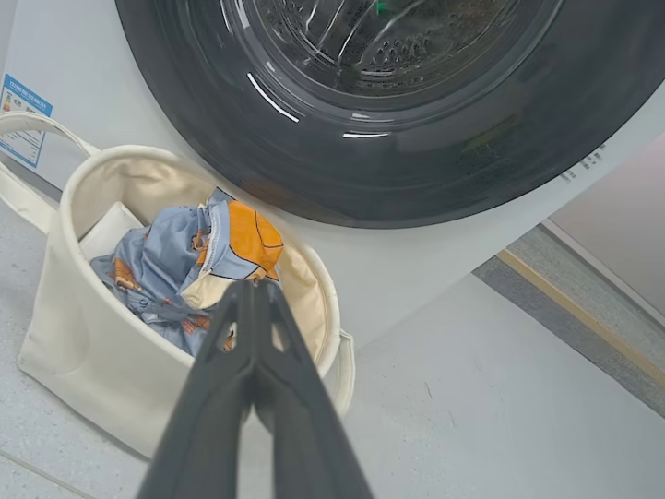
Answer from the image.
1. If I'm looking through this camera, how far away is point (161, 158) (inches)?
20.2 in.
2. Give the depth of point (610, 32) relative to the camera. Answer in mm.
395 mm.
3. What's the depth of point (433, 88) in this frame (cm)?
47.5 cm.
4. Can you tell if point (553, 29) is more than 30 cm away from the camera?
Yes.
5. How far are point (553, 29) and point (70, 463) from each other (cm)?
62.4 cm.
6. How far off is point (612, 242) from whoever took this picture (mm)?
1698 mm.
